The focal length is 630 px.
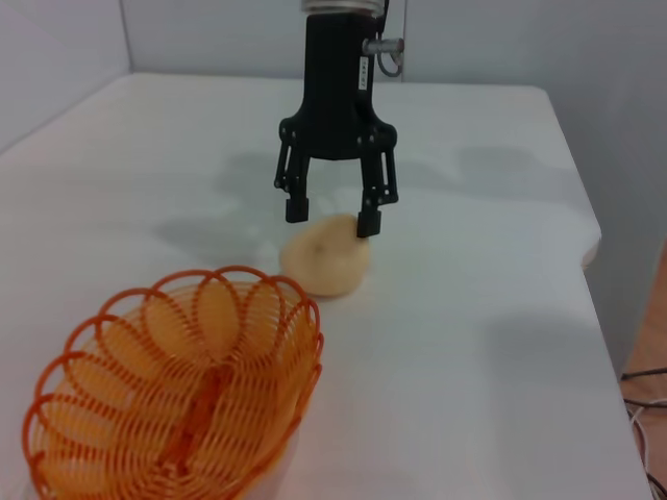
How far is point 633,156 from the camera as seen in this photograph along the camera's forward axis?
857 mm

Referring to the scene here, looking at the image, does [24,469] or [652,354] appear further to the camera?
[652,354]

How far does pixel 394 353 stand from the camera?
39.6 cm

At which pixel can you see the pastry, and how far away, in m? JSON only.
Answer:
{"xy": [325, 265], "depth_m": 0.432}

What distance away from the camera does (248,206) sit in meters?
0.563

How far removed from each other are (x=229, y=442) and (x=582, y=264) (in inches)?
11.82

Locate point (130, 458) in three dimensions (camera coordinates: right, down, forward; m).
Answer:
(-0.097, 0.102, 0.316)

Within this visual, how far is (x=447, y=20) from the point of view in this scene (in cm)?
82.1

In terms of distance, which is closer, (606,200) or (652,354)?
(606,200)

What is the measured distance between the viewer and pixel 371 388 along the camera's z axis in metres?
0.371

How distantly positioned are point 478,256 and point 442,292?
5.8cm

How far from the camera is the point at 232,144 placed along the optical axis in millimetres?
685

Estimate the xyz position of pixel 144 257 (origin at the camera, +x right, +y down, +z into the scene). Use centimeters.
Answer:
(-14.0, 0.4, 49.1)

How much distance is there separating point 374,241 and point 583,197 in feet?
0.677

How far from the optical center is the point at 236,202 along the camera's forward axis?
569 mm

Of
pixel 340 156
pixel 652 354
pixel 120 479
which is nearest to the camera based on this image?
pixel 120 479

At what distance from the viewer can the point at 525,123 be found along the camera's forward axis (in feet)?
2.404

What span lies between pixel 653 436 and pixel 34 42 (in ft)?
3.657
